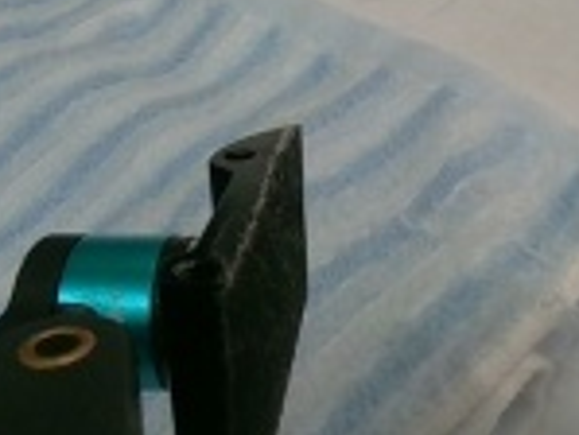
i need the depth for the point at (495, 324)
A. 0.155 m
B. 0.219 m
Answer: A
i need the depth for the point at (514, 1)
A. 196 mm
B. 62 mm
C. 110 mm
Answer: A
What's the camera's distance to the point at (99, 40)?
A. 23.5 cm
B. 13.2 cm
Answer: A
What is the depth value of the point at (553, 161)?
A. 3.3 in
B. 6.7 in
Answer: B
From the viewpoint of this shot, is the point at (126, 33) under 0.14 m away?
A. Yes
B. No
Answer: B
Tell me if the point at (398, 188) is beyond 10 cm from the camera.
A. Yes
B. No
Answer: A
